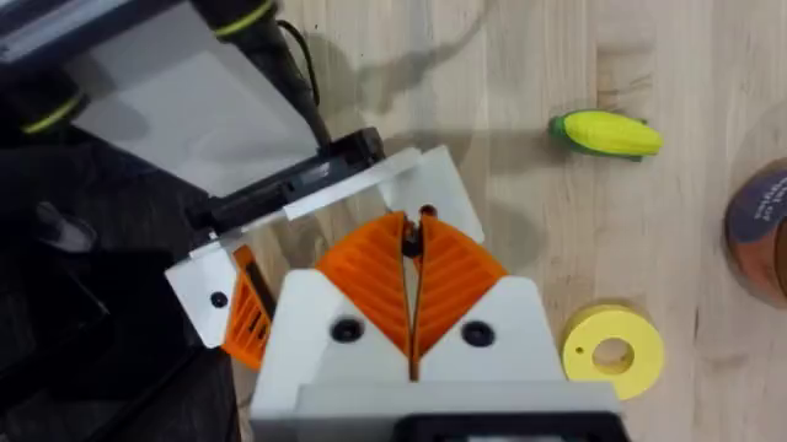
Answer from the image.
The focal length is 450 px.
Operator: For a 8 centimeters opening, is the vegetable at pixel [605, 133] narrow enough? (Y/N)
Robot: Y
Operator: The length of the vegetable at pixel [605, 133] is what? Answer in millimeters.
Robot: 91 millimeters
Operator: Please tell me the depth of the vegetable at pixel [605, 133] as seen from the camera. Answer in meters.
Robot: 0.365 meters
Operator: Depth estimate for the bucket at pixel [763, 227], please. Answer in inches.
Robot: 13.4 inches
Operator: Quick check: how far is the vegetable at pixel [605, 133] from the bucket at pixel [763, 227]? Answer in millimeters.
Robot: 135 millimeters
